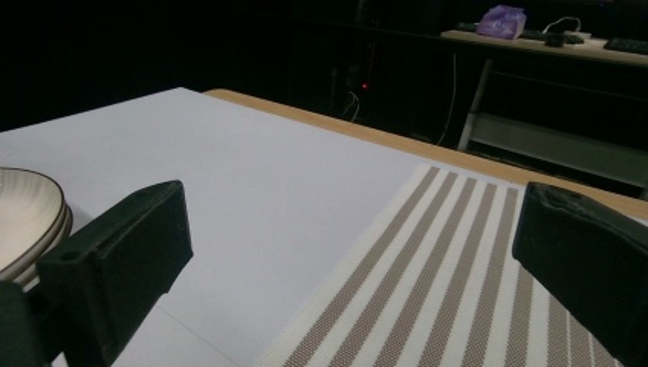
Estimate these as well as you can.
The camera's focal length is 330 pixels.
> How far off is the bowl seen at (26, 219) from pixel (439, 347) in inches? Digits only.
12.8
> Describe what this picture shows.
Two dark gripper fingers reach over a white-topped table with a striped mat and some stacked dishes, with a desk in the dark background.
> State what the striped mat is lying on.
The striped mat is lying on a table with a white surface.
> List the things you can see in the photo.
In view are a striped placemat, stacked white dishes with dark rims, a white-topped table, two dark gripper fingers, a purple plastic bag, a background desk and some cables.
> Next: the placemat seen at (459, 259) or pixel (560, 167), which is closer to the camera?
placemat seen at (459, 259)
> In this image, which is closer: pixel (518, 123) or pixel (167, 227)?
pixel (167, 227)
